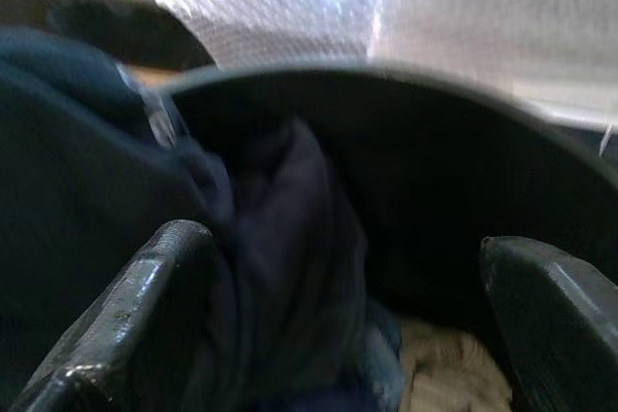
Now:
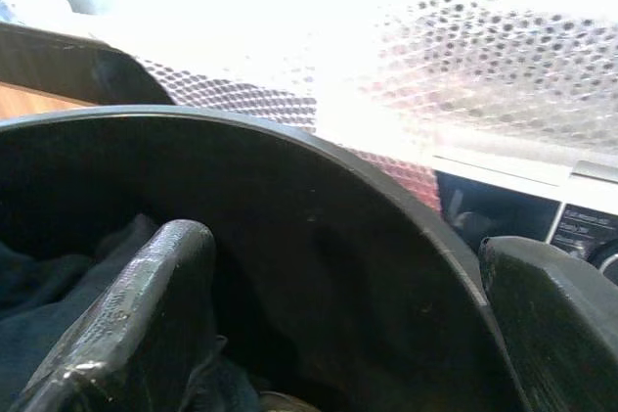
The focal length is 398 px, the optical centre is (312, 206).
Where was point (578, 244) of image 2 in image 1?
out of view
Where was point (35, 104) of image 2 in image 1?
hidden
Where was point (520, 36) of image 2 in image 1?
out of view
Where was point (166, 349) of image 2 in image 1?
on the gripper
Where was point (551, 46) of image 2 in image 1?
out of view
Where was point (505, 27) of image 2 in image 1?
out of view
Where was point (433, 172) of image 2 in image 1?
hidden
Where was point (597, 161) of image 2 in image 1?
out of view
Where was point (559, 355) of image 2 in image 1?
on the gripper
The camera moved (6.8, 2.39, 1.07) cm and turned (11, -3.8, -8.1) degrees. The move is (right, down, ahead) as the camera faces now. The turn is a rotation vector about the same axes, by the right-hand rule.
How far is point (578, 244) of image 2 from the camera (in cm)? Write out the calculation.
Match in image 1: out of view, so can't triangulate
Depth ≈ 29.7 cm
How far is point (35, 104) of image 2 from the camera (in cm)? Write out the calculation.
Match in image 1: hidden, so can't triangulate
Depth ≈ 59.4 cm
